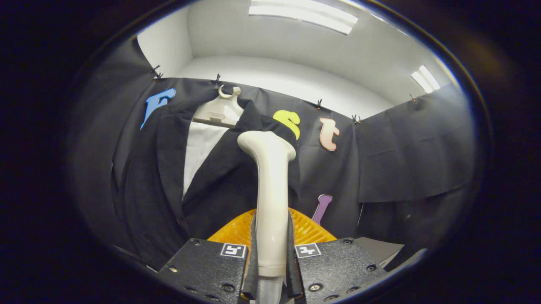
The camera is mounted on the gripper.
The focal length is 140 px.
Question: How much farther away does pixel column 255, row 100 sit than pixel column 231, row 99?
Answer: Approx. 0.485 meters

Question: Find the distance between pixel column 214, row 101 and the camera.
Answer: Approx. 0.308 meters

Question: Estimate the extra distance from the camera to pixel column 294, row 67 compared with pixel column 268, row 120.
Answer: Approx. 1.120 meters

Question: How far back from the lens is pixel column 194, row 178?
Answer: Approx. 0.201 meters

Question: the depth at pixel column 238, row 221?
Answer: Approx. 0.104 meters

